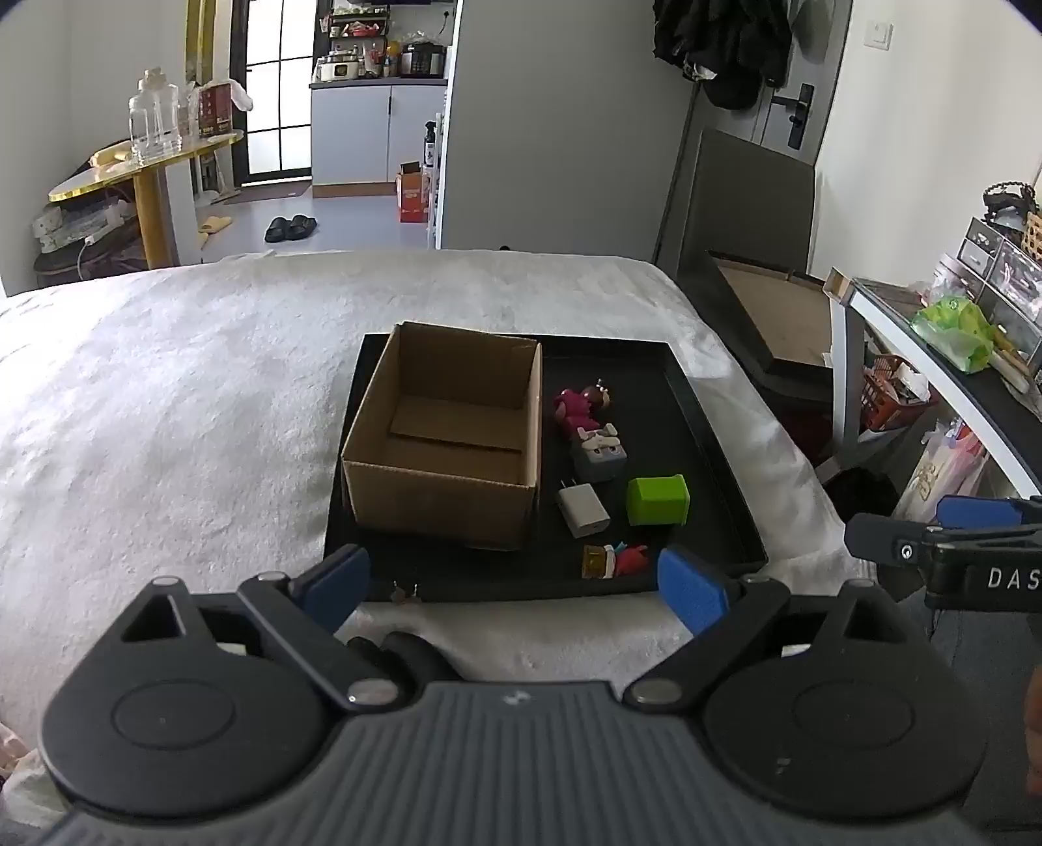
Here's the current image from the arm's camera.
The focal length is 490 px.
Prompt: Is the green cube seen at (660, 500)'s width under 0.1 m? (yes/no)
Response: yes

